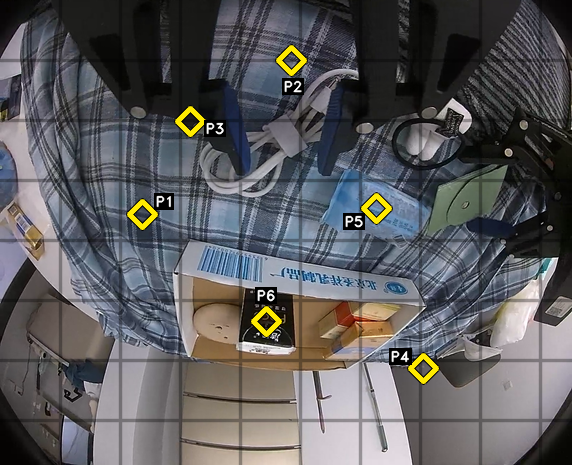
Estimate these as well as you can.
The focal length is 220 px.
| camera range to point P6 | 17.8 cm |
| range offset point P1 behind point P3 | 8.4 cm |
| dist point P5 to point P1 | 18.1 cm |
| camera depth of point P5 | 13.6 cm |
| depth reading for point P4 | 218.4 cm |
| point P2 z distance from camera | 10.2 cm |
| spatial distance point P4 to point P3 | 355.0 cm |
